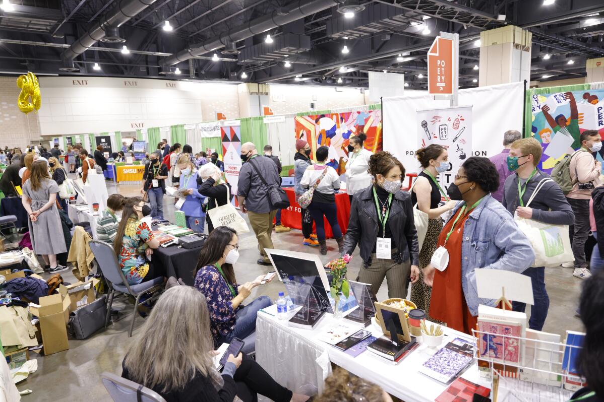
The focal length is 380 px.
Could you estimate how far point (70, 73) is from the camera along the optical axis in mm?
15030

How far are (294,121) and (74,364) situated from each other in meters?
6.12

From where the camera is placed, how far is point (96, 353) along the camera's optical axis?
3.09m

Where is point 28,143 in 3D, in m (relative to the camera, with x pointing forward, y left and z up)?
(15.66, 11.22, 2.35)

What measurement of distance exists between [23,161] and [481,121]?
7.11m

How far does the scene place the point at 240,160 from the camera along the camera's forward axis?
7.36 meters

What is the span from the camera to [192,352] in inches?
57.2

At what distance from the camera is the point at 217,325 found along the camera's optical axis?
7.11ft

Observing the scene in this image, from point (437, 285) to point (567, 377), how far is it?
85 centimetres

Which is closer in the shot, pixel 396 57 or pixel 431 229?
pixel 431 229

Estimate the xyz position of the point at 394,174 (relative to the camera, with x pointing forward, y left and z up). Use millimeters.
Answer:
(2322, -563, 164)

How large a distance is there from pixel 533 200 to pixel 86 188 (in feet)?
18.0

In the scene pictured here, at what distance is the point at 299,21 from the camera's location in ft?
36.2

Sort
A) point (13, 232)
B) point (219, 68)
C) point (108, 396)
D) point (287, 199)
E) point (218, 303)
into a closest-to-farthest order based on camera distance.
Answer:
point (218, 303) → point (108, 396) → point (287, 199) → point (13, 232) → point (219, 68)

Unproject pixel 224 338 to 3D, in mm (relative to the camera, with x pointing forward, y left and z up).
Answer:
(2221, 451, -803)

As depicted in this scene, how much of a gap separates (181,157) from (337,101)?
18114mm

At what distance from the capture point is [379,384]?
4.96 feet

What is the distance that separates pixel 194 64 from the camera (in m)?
16.6

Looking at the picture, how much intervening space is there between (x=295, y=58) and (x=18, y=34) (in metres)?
8.44

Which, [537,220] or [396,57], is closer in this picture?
[537,220]

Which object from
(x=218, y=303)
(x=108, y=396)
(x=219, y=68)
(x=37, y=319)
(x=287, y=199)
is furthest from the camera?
(x=219, y=68)

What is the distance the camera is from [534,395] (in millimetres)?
1230
